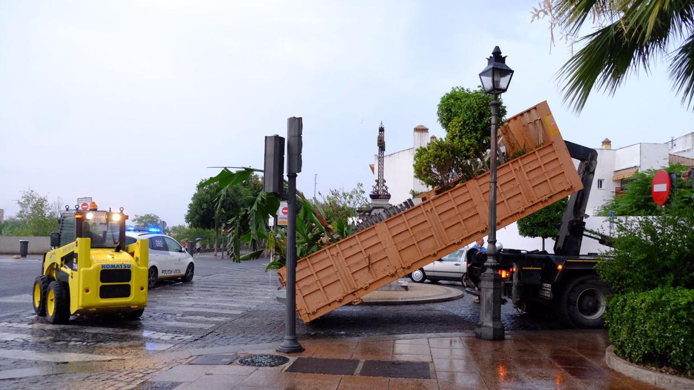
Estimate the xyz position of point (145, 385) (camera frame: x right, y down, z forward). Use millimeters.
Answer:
(-2257, 2144, 6098)

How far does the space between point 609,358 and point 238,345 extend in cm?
534

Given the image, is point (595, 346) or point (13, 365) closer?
point (13, 365)

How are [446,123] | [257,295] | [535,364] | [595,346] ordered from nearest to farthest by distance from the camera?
[535,364] → [595,346] → [257,295] → [446,123]

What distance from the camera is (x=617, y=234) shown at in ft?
26.0

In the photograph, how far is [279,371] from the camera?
6652 mm

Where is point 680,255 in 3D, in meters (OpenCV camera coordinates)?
(4.30, 0.78, 7.02)

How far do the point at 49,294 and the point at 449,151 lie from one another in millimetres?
14183

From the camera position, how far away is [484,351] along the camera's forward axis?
7.96 metres

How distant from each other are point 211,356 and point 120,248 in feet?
15.0

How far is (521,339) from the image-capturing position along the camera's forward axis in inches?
353

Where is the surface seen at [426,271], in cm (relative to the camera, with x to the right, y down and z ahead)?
(295, 285, 2012)

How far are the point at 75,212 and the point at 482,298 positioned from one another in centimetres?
802

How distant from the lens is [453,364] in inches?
282

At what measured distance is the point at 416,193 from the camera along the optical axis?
41438mm

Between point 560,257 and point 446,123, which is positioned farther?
point 446,123

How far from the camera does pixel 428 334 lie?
9.38 m

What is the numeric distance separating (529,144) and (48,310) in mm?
9827

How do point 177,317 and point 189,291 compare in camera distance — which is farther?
point 189,291

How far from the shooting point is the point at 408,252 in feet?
33.0

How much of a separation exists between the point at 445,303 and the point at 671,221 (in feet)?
26.1

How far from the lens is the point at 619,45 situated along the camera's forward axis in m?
6.05

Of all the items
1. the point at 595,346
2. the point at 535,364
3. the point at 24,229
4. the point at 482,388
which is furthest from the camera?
the point at 24,229
